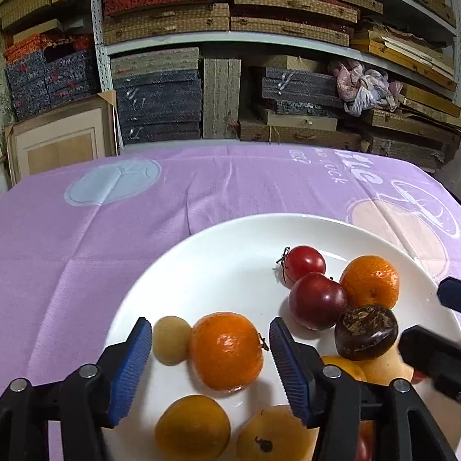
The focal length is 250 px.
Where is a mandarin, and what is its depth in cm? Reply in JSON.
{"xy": [225, 350], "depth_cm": 12.1}
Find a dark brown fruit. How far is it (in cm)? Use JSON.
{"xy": [366, 332], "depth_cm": 11.8}
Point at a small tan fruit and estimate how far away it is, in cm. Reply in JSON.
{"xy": [171, 340], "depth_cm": 14.5}
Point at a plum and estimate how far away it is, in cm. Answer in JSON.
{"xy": [317, 300], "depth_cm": 14.8}
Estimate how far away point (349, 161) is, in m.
0.41
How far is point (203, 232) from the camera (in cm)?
20.2
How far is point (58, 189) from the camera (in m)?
0.37
